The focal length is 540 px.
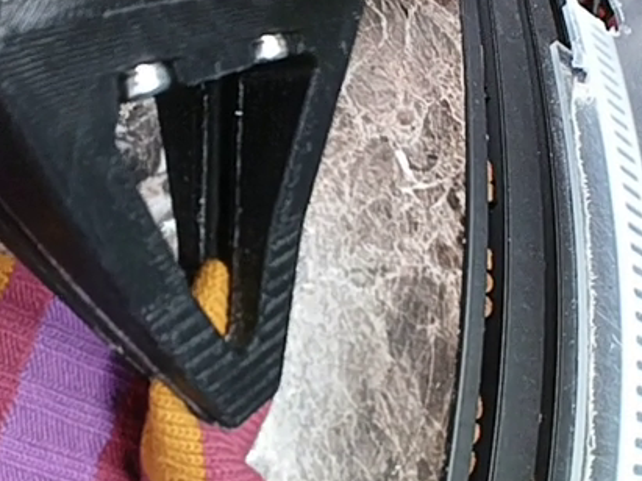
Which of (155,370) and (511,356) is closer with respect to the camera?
(155,370)

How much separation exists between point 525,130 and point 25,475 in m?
0.214

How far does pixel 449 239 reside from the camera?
17.1 cm

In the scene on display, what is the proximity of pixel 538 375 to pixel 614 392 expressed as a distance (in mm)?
44

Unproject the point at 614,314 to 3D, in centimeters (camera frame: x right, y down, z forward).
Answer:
(12.2, 2.8, 19.8)

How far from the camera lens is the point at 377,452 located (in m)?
0.134

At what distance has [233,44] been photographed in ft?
0.206

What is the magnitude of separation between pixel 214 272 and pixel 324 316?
0.178 ft

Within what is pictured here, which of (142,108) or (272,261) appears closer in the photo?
(272,261)

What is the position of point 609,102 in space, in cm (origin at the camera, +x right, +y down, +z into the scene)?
(16.0, -7.7, 26.1)

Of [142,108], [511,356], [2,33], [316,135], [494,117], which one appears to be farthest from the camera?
[494,117]

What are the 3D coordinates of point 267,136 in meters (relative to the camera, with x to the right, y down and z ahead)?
(-0.008, -0.017, 0.085)

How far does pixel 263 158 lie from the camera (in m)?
0.086

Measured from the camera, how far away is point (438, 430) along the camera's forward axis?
14.5cm

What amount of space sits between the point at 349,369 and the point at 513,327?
66 millimetres

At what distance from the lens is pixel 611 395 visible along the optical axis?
0.596ft

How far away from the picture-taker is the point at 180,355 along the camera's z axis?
0.075 m

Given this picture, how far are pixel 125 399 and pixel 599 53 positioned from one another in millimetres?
307

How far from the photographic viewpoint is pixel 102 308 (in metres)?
0.070

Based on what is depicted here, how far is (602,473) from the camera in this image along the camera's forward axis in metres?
0.167

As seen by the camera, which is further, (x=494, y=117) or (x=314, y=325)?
(x=494, y=117)

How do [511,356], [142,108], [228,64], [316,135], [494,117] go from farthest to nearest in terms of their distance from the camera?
[494,117], [511,356], [142,108], [316,135], [228,64]

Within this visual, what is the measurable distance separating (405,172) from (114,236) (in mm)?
126
